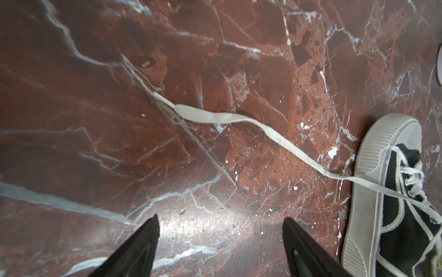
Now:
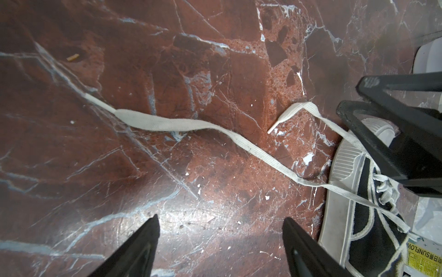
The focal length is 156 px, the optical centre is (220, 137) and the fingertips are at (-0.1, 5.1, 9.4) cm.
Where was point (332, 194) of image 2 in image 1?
[358, 187]
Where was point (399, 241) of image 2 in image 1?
[432, 232]
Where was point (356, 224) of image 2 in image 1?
[386, 216]
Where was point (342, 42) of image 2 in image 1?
[361, 41]
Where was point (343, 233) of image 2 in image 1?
[372, 226]
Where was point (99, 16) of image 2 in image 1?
[164, 32]
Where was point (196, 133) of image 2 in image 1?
[234, 125]
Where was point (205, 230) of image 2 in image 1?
[241, 214]
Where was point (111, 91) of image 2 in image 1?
[171, 90]
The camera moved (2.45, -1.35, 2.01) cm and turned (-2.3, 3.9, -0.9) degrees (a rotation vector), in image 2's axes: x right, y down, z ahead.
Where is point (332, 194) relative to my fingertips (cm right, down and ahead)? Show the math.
Same point in image 1: (358, 187)
Lens distortion: small
Without the rotation = (358, 187) rotated by (2.3, -3.9, 0.9) degrees = (338, 180)
Parallax in y = 180 − 194 = -14 px
Pixels from centre = 180 − 137 = 43 px
Depth = (focal length × move down − pixels from centre × move ahead) ÷ parallax = (156 × (-1.35) − 43 × 2.01) ÷ (-14) = (-210.6 − 86.43) ÷ (-14) = -297.03 ÷ (-14) = 21.2 cm
Right of the camera ≈ 15.4 cm
Down from the camera ≈ 7.2 cm
From the fingertips = (right, down, depth) − fingertips = (15.4, 7.2, 21.2) − (-0.1, 5.1, 9.4) = (15.5, 2.1, 11.8) cm
Between the fingers? no
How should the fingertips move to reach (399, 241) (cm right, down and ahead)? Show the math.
Same point in image 1: (432, 232)
Lens distortion: small
Without the rotation = (432, 232) rotated by (2.3, -3.9, 0.9) degrees = (399, 219)
Parallax in y = 219 − 241 = -22 px
Pixels from centre = 219 − 137 = 82 px
Depth = (focal length × move down − pixels from centre × move ahead) ÷ parallax = (156 × (-1.35) − 82 × 2.01) ÷ (-22) = (-210.6 − 164.82) ÷ (-22) = -375.42 ÷ (-22) = 17.1 cm
Right of the camera ≈ 19.8 cm
Down from the camera ≈ 10.6 cm
From the fingertips = (right, down, depth) − fingertips = (19.8, 10.6, 17.1) − (-0.1, 5.1, 9.4) = (19.9, 5.5, 7.7) cm
Between the fingers? no
